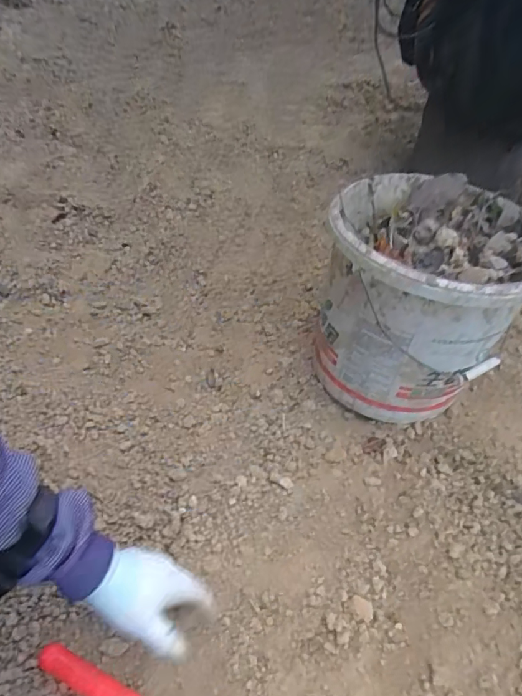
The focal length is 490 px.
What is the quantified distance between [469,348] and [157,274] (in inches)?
23.03

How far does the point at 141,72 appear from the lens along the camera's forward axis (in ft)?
6.292

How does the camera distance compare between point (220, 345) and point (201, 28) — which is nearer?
point (220, 345)

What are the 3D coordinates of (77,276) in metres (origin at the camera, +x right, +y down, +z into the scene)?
(-0.349, -0.128, 0.930)

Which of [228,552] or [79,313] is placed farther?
[79,313]

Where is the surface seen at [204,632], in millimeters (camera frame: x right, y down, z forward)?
(-62, 308, 487)

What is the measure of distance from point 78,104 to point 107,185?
53.5 centimetres

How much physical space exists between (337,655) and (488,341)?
39.8 cm

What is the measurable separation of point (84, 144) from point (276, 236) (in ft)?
2.270

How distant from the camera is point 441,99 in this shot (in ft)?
3.279

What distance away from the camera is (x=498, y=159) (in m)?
0.982

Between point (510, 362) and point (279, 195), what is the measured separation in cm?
61.7

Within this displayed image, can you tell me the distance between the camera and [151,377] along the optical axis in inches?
29.95

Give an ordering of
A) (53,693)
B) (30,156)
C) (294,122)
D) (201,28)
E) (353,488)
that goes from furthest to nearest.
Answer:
(201,28) > (294,122) > (30,156) > (353,488) > (53,693)

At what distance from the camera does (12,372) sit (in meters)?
0.753

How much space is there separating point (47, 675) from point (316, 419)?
45.2 centimetres

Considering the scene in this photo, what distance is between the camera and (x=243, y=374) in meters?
0.779

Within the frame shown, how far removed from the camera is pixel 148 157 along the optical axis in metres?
1.286

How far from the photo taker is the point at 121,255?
3.187 feet

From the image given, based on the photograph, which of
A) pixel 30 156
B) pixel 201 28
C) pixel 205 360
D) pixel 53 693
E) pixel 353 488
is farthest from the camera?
pixel 201 28

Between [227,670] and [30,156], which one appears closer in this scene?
[227,670]

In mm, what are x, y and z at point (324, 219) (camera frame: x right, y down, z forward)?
(131, -262, 1083)

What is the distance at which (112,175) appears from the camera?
1243 millimetres
